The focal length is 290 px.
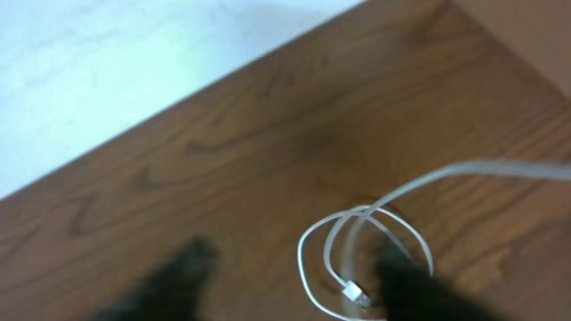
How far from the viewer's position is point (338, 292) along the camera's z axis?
0.274 metres

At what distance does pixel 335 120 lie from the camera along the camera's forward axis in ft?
1.116

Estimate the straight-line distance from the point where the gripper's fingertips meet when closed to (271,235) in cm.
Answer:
21.4

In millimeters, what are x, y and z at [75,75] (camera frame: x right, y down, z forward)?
(-206, -83, 285)

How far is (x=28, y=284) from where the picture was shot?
1.080ft

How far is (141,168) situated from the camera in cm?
36.0

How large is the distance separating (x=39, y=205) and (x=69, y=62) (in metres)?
0.208

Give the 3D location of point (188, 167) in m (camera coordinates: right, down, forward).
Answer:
(-0.114, 0.010, 0.350)

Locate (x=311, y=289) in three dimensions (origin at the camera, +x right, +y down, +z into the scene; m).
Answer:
(0.028, 0.126, 0.279)

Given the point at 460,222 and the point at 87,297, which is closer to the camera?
the point at 460,222

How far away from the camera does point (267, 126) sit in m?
0.352

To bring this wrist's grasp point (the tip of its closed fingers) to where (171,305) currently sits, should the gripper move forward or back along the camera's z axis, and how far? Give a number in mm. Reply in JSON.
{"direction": "back", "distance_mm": 33}

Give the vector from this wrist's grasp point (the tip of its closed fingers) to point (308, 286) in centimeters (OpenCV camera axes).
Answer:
(2.5, 8.9, 18.5)

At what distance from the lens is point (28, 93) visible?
0.908 feet

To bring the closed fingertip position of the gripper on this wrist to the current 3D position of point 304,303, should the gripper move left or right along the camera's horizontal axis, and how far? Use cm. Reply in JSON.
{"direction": "right", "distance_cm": 2.1}

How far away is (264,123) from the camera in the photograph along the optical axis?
35.4cm

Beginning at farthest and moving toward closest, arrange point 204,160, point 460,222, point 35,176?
point 35,176 > point 204,160 > point 460,222

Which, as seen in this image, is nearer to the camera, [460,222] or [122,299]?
[460,222]

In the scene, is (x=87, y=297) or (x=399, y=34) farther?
(x=399, y=34)

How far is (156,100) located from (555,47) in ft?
1.436

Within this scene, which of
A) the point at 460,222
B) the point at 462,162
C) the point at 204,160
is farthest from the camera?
the point at 204,160

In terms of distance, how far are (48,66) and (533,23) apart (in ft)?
1.560

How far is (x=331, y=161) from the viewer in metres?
0.322

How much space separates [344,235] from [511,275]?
148 mm

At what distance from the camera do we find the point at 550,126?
0.296 meters

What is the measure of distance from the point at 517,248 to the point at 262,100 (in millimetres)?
305

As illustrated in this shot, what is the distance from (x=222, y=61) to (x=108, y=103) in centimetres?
14.2
